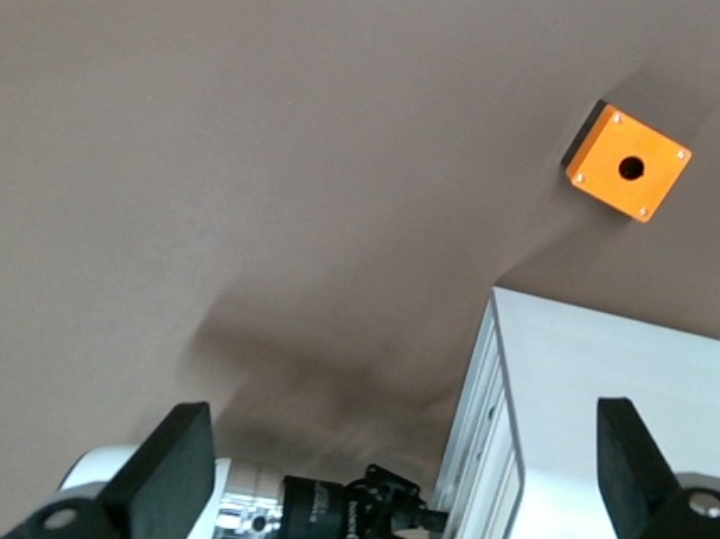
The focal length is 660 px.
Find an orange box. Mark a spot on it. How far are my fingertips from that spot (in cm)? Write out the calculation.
Where the fingertips would meet: at (404, 411), depth ≈ 16.4 cm
Orange box: at (621, 162), depth ≈ 55.1 cm
Forward = object depth - fingertip depth = 55.1 - 16.4 = 38.7 cm
Right of the fingertips ≈ 15.8 cm
Down from the fingertips ≈ -7.0 cm
Straight-line distance = √(forward² + right² + down²) = √(38.7² + 15.8² + (-7.0)²) = 42.4 cm
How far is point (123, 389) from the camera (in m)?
0.693
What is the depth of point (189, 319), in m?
0.667
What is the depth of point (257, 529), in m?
0.526
